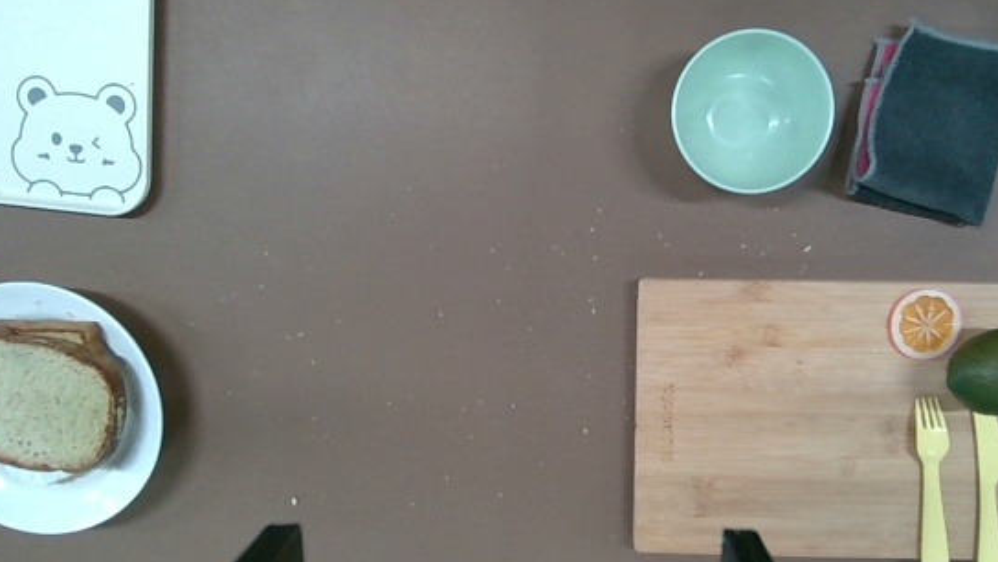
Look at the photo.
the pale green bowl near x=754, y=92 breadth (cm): 11.9
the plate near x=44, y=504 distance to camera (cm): 62.9
